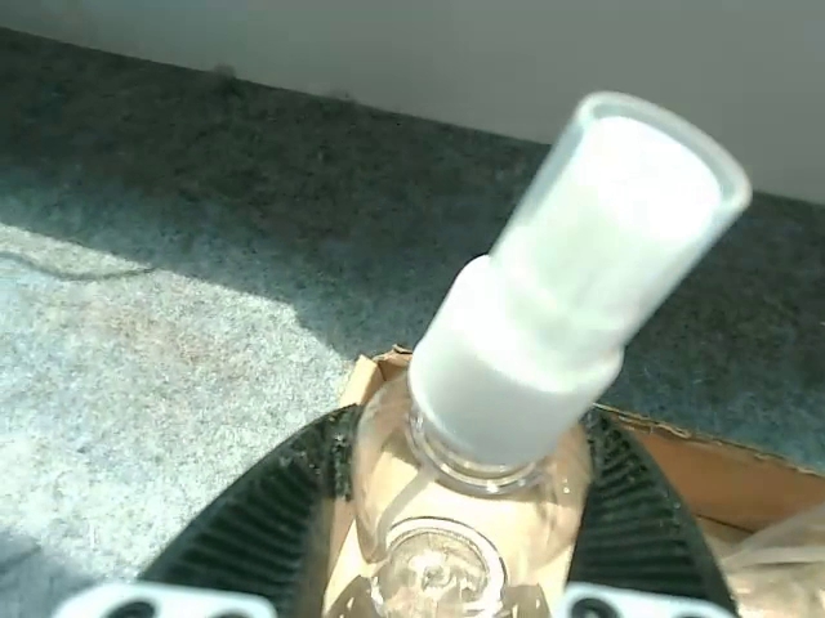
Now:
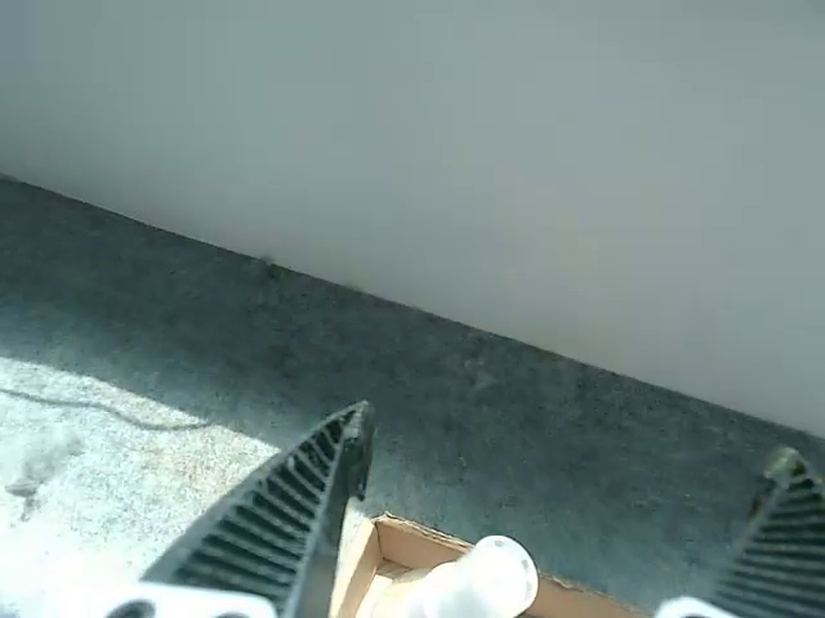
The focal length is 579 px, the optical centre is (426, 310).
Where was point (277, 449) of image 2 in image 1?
[246, 296]
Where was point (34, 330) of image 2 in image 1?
out of view
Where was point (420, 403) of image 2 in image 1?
[438, 229]
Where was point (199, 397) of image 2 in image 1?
[139, 237]
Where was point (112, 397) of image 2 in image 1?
[24, 243]
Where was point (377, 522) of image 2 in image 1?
[380, 360]
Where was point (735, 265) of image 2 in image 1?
out of view
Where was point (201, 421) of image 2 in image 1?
[142, 266]
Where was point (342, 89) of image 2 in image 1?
out of view
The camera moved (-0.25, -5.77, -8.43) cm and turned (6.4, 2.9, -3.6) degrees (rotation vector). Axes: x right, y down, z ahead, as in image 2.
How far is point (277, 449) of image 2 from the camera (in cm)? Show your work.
Match in image 1: (246, 296)
Lens distortion: small
With the camera's turn undone = (246, 296) rotated by (-6.4, -2.9, 3.6) degrees = (212, 349)
Shift in y = 349 - 449 = -100 px
Pixels from centre = 349 - 310 = 39 px
Depth = (focal length × move down - pixels from centre × move ahead) / shift = (579 × (-5.77) - 39 × (-8.43)) / (-100) = (-3340.83 - (-328.77)) / (-100) = -3012.06 / (-100) = 30.1 cm
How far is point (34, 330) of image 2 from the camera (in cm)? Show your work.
Match in image 1: out of view, so can't triangulate
Depth ≈ 33.1 cm
